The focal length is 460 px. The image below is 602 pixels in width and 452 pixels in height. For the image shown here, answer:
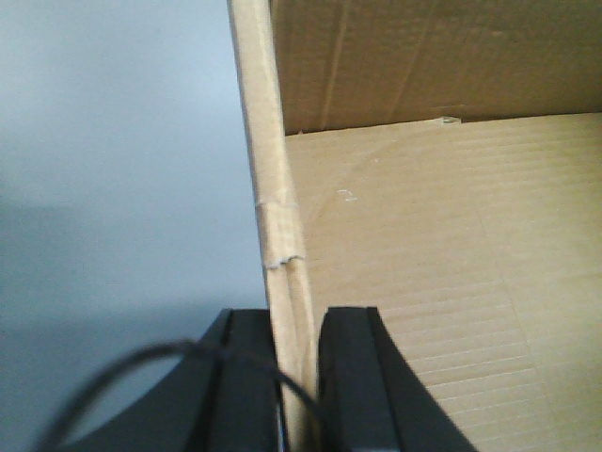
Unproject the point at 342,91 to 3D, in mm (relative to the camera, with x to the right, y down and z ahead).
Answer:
(34, -75, 304)

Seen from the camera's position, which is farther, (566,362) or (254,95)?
(566,362)

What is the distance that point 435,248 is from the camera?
0.312 meters

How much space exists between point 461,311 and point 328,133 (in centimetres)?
15.8

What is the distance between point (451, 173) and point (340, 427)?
0.295 metres

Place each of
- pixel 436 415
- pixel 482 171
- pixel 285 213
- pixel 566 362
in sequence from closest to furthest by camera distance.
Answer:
pixel 436 415 → pixel 285 213 → pixel 566 362 → pixel 482 171

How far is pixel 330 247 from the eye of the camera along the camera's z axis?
0.995 feet

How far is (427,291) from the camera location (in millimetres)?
296

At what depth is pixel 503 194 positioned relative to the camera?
0.337 m

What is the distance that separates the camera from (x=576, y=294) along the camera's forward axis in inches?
12.15

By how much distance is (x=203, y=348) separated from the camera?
0.089 meters

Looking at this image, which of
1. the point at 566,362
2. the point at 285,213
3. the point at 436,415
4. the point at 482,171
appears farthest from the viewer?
the point at 482,171

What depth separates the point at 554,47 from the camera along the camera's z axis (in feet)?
0.970

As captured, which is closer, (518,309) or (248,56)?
(248,56)

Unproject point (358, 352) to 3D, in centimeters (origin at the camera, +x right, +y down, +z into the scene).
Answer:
(1.3, 2.7, 8.7)

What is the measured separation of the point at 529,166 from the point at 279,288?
1.027 feet

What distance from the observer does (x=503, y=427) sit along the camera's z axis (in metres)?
0.270

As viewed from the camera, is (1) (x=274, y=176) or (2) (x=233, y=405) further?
(1) (x=274, y=176)

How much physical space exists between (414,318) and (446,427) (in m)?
0.230

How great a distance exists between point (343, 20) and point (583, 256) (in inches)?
9.09

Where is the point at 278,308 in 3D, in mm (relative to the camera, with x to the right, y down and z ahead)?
(-2, 21, 96)

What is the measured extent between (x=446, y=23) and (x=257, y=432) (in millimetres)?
251

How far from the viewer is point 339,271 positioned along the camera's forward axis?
0.975 ft
